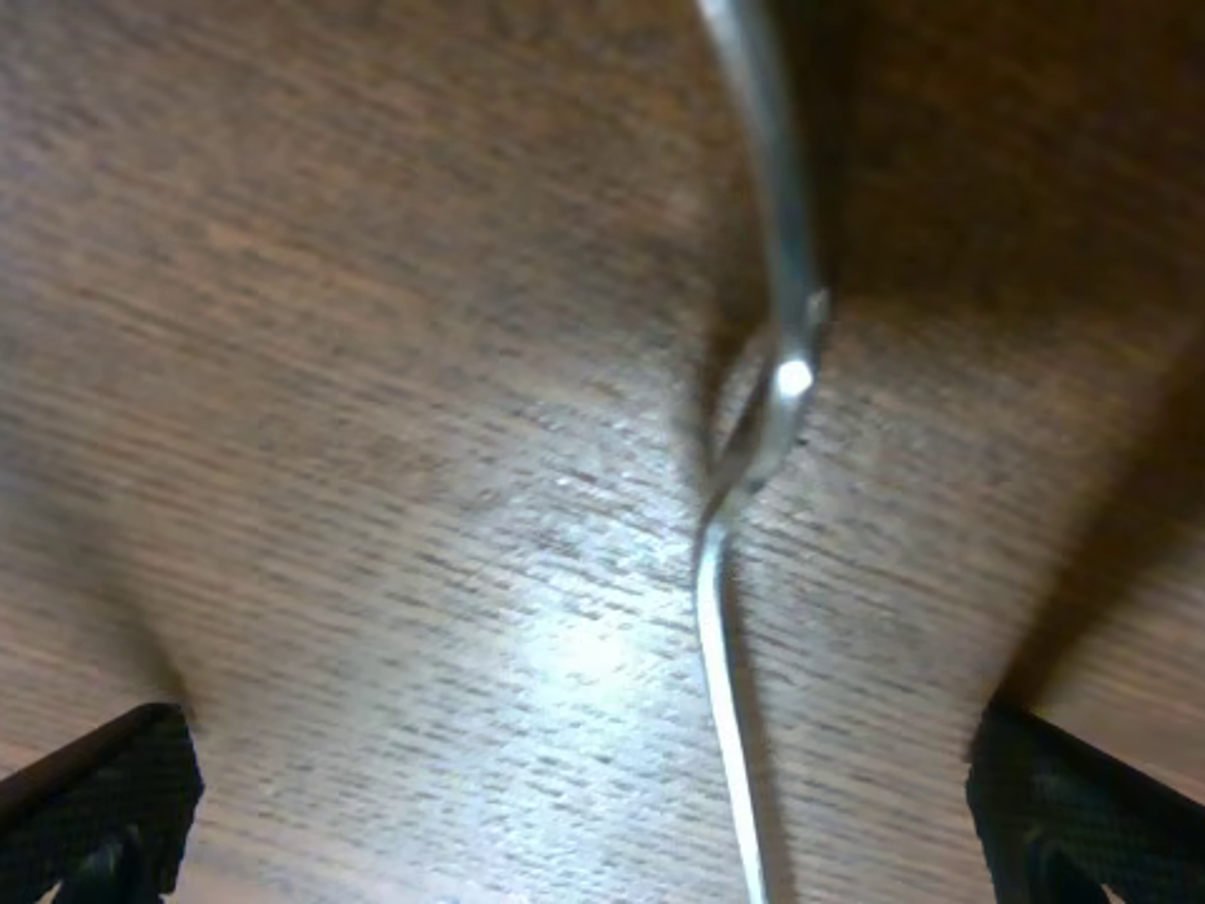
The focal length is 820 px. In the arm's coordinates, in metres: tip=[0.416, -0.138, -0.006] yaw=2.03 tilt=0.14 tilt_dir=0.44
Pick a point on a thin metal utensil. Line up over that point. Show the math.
Thin metal utensil: at (756, 84)
Going straight down, the gripper lands at: (571, 725)
Error right in the picture ≈ 0.013 m
Error up in the picture ≈ 0.072 m
Picture right, in the arm's axes = (cos(yaw), sin(yaw)) = (cos(2.03), sin(2.03)) = (-0.443, 0.896)
Picture up, in the arm's axes = (-sin(yaw), cos(yaw)) = (-0.896, -0.443)
Move = error right * picture right + error up * picture up = 0.013 * (-0.443, 0.896) + 0.072 * (-0.896, -0.443) = (-0.070, -0.020) m
Target = tip + move = (0.416, -0.138) + (-0.070, -0.020) = (0.346, -0.158) m
Length of the move = sqrt((-0.070)^2 + (-0.020)^2) = 0.073 m
Lined up to begin with (within 0.02 m)? 0.073 >= 0.02, so no
